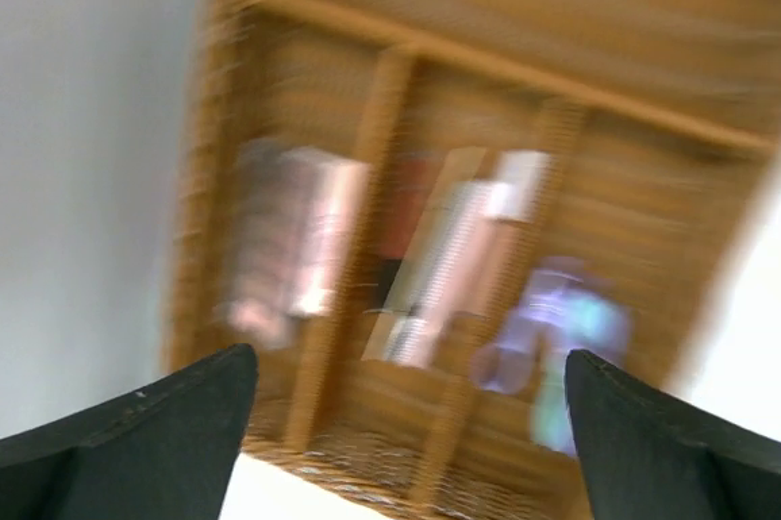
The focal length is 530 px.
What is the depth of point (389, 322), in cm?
35.3
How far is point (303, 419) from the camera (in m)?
0.35
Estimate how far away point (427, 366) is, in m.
0.36
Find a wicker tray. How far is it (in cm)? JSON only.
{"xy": [370, 62], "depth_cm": 31.3}
